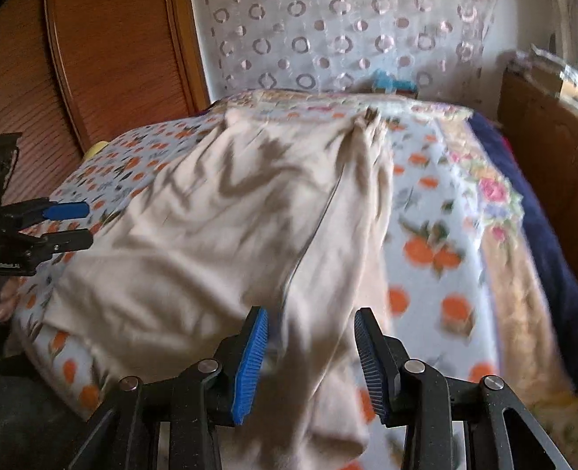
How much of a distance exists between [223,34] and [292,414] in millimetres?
2463

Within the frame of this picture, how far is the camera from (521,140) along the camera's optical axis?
1.183 metres

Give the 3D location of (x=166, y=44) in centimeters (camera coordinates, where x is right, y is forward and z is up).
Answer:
(-63.4, 101.6, 95.2)

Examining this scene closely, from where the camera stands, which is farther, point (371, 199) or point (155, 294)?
point (371, 199)

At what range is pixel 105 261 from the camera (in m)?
0.182

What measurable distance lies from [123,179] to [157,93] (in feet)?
3.334

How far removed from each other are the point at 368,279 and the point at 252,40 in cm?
227.3

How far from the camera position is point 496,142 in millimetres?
833

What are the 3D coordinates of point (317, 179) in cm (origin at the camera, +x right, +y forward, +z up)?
(2.3, 21.6, 4.4)

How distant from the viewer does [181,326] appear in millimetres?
142

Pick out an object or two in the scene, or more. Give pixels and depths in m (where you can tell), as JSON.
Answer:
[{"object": "floral quilt", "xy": [494, 192], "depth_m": 0.610}, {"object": "wooden door", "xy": [105, 42]}, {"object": "dark blue blanket", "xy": [543, 228], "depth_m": 0.490}]

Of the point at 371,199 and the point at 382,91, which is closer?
the point at 371,199

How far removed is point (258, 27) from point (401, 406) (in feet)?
7.648

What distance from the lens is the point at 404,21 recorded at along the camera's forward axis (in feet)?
4.444

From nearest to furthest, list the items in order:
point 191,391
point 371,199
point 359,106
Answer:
point 191,391 < point 371,199 < point 359,106

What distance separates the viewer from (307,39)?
165.7 cm

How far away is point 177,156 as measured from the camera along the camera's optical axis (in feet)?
1.220

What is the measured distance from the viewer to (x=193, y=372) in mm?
73
